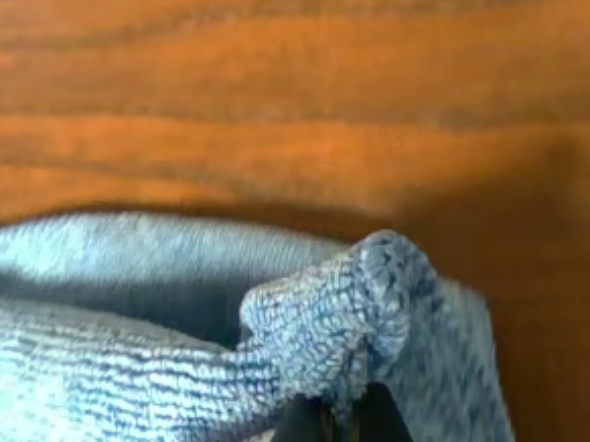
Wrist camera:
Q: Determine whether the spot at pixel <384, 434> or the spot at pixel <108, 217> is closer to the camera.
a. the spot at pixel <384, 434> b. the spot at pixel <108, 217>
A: a.
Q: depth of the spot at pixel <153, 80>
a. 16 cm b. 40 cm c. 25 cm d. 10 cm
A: a.
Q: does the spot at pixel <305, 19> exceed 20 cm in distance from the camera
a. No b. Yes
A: a.
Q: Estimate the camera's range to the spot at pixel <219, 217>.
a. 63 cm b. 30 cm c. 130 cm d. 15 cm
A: d.
